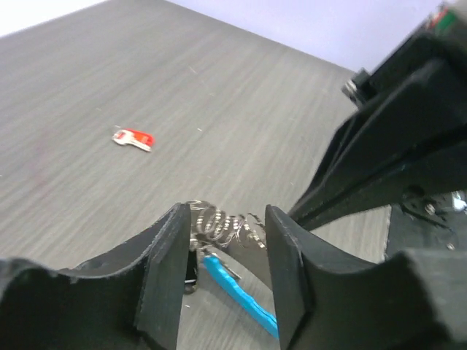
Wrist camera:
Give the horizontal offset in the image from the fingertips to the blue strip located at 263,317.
Right by 30 mm

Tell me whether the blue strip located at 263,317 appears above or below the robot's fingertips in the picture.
Below

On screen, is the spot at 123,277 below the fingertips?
Yes

